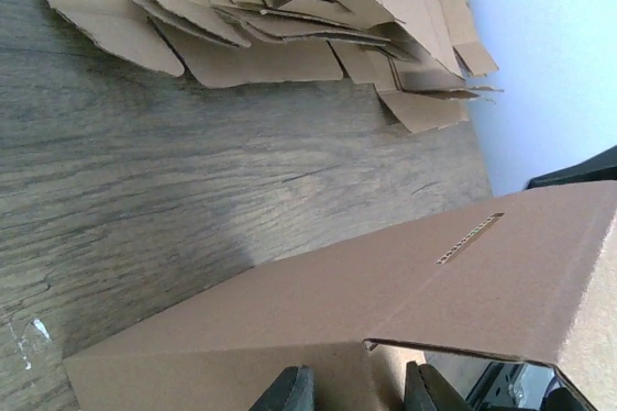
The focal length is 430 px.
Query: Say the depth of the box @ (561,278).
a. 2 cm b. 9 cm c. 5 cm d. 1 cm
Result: b
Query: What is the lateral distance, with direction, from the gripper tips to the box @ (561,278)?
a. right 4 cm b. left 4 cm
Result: a
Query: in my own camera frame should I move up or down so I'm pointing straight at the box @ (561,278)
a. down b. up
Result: b
